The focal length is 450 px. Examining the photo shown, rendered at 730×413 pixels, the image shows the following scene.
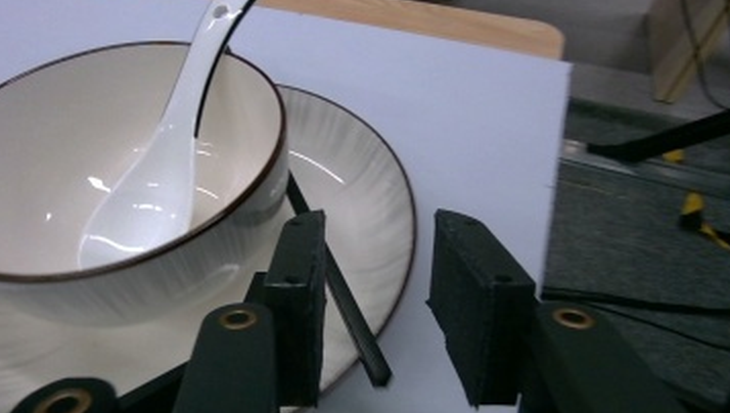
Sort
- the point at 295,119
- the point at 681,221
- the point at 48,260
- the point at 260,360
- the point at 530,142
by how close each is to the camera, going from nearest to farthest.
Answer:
1. the point at 260,360
2. the point at 48,260
3. the point at 295,119
4. the point at 530,142
5. the point at 681,221

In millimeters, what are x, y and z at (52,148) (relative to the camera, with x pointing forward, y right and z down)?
(168, -122, -23)

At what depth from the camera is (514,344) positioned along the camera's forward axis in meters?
0.075

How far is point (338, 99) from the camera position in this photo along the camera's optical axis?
0.270 m

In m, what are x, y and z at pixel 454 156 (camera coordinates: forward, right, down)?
(0.241, 0.048, -0.027)

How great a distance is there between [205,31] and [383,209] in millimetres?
99

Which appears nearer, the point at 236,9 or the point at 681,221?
the point at 236,9

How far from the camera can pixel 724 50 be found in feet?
4.713

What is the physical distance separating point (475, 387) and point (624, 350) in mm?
27

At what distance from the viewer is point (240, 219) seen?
125 millimetres

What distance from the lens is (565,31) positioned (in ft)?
5.025

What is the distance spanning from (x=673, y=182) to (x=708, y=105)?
369 mm

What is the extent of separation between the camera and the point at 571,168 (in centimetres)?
111.2

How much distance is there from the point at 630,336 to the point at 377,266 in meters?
0.845

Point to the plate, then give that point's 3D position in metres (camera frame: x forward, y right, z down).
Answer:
(360, 211), at (0.198, -0.002, 0.002)

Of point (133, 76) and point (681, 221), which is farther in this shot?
point (681, 221)

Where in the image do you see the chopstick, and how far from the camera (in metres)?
(350,307), 0.143 metres

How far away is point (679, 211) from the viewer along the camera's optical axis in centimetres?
102.4

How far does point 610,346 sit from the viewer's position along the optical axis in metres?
0.063
